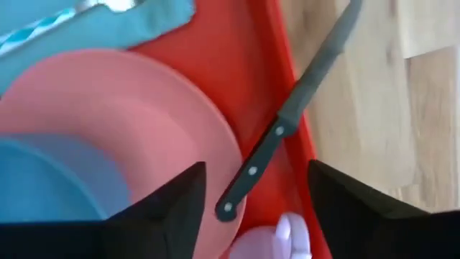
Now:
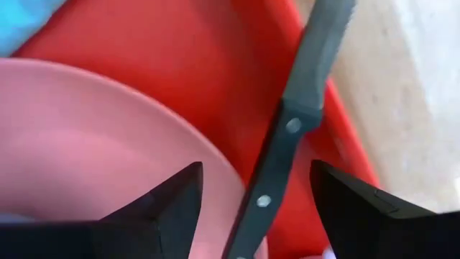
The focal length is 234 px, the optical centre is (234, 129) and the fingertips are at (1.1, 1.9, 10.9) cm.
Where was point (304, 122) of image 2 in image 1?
[285, 130]
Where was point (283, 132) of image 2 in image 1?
[273, 133]
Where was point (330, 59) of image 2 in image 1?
[307, 101]
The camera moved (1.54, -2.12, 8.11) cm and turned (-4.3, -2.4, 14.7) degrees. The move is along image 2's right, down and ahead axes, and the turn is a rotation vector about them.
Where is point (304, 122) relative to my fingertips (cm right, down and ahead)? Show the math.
Same point in image 1: (285, 130)
Lens distortion: small
Corrected for the turn = (285, 130) rotated by (4.3, 2.4, -14.7) degrees = (292, 98)
Shift in y = 98 − 122 = -24 px
Pixels from centre = 98 − 129 = -31 px
Depth = (focal length × move down − pixels from centre × move ahead) / shift = (234 × (-2.12) − (-31) × 8.11) / (-24) = (-496.08 − (-251.41)) / (-24) = -244.67 / (-24) = 10.2 cm
Right of the camera = (x − centre x) × depth / focal length = (304 − 234) × 10.2 / 234 = 3.1 cm
Down from the camera = (y − centre y) × depth / focal length = (122 − 129) × 10.2 / 234 = -0.3 cm
From the fingertips = (right, down, depth) − fingertips = (3.1, -0.3, 10.2) − (1.1, 1.9, 10.9) = (2.0, -2.2, -0.7) cm
Is that point where the fingertips would close? no
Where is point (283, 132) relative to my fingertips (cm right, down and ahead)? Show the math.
Same point in image 1: (273, 133)
Lens distortion: small
Corrected for the turn = (273, 133) rotated by (4.3, 2.4, -14.7) degrees = (281, 104)
Shift in y = 104 − 132 = -28 px
Pixels from centre = 104 − 129 = -25 px
Depth = (focal length × move down − pixels from centre × move ahead) / shift = (234 × (-2.12) − (-25) × 8.11) / (-28) = (-496.08 − (-202.75)) / (-28) = -293.33 / (-28) = 10.5 cm
Right of the camera = (x − centre x) × depth / focal length = (283 − 234) × 10.5 / 234 = 2.2 cm
Down from the camera = (y − centre y) × depth / focal length = (132 − 129) × 10.5 / 234 = 0.1 cm
From the fingertips = (right, down, depth) − fingertips = (2.2, 0.1, 10.5) − (1.1, 1.9, 10.9) = (1.1, -1.8, -0.4) cm
Is that point where the fingertips would close? maybe
